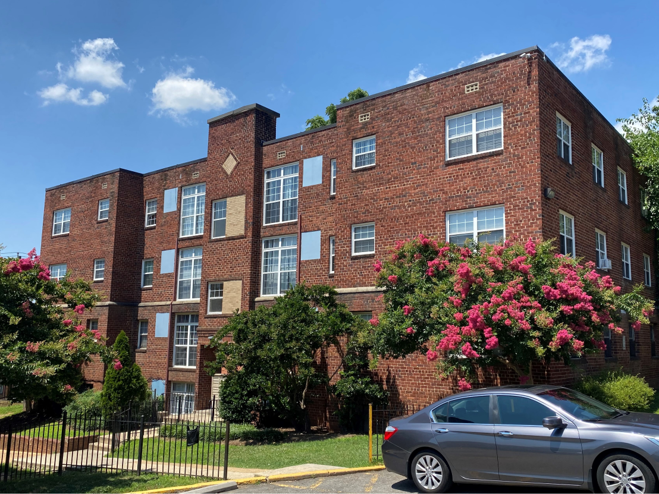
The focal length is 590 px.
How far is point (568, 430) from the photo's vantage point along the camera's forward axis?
7714 millimetres

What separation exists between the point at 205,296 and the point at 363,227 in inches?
341

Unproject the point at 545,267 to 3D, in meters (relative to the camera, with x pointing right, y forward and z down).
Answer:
(4.64, 12.56, 0.45)

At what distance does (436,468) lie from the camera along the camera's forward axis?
8.63 meters

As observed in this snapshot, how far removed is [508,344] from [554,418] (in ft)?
14.9

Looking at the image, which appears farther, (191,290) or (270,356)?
(191,290)

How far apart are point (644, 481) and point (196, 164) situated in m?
23.2

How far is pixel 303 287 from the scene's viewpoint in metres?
17.9

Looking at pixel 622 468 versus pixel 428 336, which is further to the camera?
pixel 428 336

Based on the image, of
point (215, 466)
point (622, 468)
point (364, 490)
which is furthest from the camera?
point (215, 466)

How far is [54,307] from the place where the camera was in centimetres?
1221

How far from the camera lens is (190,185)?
27.1 m

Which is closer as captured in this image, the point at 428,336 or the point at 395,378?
the point at 428,336

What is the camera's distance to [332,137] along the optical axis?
21.9 meters

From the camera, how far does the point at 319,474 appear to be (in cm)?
1066

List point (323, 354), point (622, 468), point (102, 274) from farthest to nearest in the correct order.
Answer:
1. point (102, 274)
2. point (323, 354)
3. point (622, 468)

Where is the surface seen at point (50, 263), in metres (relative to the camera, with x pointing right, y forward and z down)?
(-15.41, 32.58, 0.88)

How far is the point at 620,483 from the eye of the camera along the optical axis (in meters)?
7.24

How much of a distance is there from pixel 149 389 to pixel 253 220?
9304 mm

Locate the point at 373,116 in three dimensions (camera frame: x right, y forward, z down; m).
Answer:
(1.44, 19.30, -4.28)

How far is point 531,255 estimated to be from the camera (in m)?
12.8

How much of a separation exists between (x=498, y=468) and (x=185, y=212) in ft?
71.0

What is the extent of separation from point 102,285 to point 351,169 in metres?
16.0
